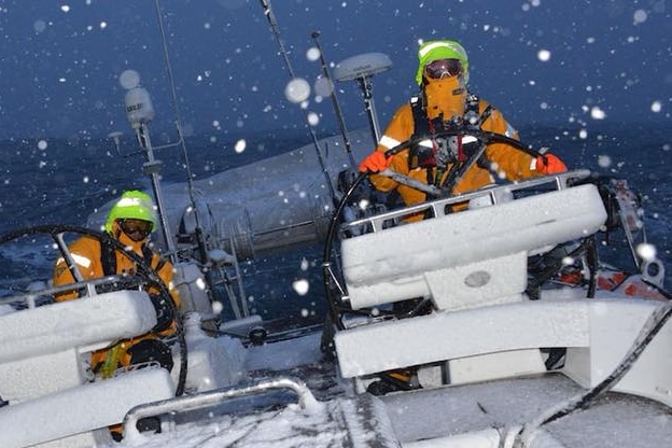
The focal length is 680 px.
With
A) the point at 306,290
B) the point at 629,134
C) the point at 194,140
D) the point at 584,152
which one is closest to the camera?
the point at 306,290

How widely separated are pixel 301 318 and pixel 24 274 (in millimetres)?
8980

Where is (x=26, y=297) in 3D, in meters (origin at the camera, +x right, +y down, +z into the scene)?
(-1.21, 0.29, 2.59)

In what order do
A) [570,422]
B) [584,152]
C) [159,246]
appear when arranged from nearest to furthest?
[570,422], [159,246], [584,152]

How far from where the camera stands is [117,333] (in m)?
2.73

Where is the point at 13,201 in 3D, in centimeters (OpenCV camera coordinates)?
(-1107, -76, 2274)

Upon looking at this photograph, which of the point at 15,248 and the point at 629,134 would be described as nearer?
the point at 15,248

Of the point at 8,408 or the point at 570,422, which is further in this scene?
the point at 8,408

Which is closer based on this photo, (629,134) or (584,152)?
(584,152)

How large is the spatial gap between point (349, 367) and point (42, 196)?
2355 cm

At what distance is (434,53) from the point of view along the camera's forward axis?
374 centimetres

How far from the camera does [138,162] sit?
3712 cm

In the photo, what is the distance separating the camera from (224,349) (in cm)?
414

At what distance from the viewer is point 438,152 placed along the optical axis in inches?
142

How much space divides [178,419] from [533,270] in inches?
77.9

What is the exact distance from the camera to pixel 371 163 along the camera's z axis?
3048mm

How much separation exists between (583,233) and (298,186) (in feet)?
21.8

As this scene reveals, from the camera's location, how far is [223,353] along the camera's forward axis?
13.4ft

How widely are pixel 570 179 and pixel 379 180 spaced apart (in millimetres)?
1102

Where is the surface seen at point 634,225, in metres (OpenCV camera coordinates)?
(1.59, 0.01, 3.67)

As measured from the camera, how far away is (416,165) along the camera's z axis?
12.4 ft

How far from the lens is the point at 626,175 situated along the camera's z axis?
22.1m

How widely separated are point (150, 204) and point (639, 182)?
1914cm
